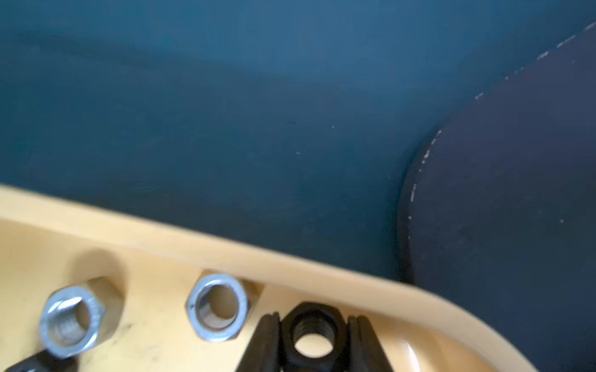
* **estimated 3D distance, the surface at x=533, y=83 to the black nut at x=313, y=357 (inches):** 5.1
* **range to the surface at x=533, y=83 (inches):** 4.5
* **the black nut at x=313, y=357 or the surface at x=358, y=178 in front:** black nut at x=313, y=357
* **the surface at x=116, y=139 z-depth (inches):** 5.6
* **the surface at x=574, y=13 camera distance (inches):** 5.3
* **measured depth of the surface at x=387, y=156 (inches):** 5.2
